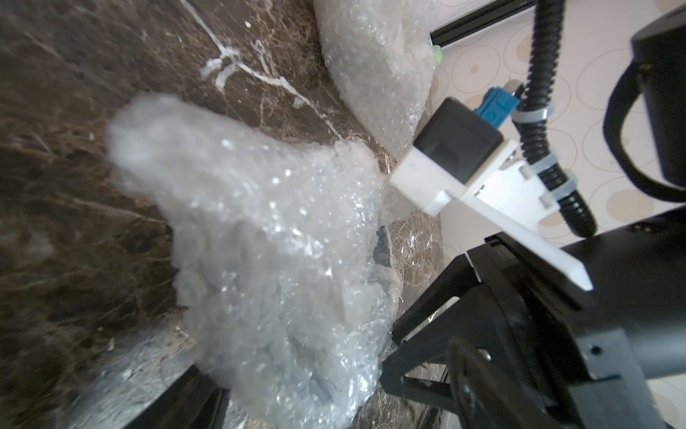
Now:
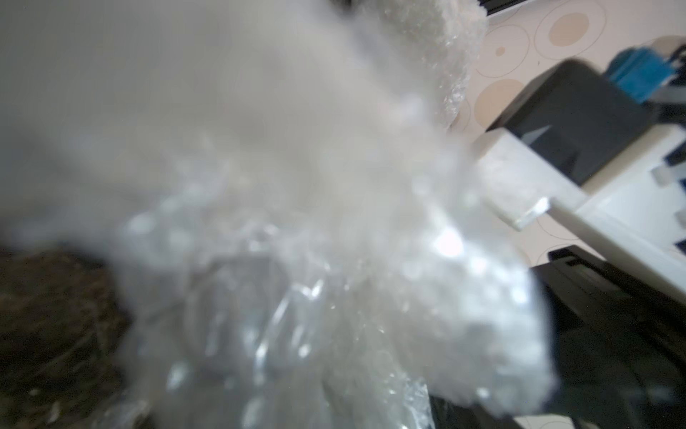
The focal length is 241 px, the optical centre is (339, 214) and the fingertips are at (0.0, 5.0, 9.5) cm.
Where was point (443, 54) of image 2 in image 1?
[397, 86]
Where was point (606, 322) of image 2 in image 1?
[498, 280]
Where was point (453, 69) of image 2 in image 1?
[406, 97]
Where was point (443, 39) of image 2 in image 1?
[393, 75]
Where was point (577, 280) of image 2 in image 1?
[492, 255]
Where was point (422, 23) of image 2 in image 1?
[375, 65]
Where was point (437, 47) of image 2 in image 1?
[390, 81]
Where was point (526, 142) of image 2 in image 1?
[426, 154]
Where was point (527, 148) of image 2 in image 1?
[427, 158]
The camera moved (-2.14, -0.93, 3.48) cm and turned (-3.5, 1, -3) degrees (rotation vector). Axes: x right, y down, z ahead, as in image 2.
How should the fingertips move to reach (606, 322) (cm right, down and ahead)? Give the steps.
Same point in image 1: (498, 280)
Lens distortion: small
With the camera's turn undone = (498, 280) rotated by (3.5, -1, 3) degrees = (486, 272)
Disparity in x = 486 - 606 = -120 px
Pixels from centre = 486 - 339 = 147 px
Depth = (focal length · move right - pixels from centre · move ahead) / disparity = (241 · (-2.14) - 147 · 3.48) / (-120) = (-515.74 - 511.56) / (-120) = -1027.3 / (-120) = 8.6 cm
Right of the camera ≈ 9.6 cm
Down from the camera ≈ 3.6 cm
From the fingertips = (right, down, depth) - fingertips = (9.6, 3.6, 8.6) - (0.0, 5.0, 9.5) = (9.6, -1.4, -0.9) cm
Is that point where the fingertips would close? no
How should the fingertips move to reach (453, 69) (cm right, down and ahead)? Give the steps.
Same point in image 1: (406, 97)
Lens distortion: small
With the camera's turn undone = (406, 97) rotated by (3.5, -1, 3) degrees = (410, 83)
Disparity in x = 410 - 453 = -43 px
Pixels from centre = 410 - 339 = 71 px
Depth = (focal length · move right - pixels from centre · move ahead) / disparity = (241 · (-2.14) - 71 · 3.48) / (-43) = (-515.74 - 247.08) / (-43) = -762.82 / (-43) = 17.7 cm
Right of the camera ≈ 8.4 cm
Down from the camera ≈ -10.0 cm
From the fingertips = (right, down, depth) - fingertips = (8.4, -10.0, 17.7) - (0.0, 5.0, 9.5) = (8.4, -15.0, 8.2) cm
Is that point where the fingertips would close? no
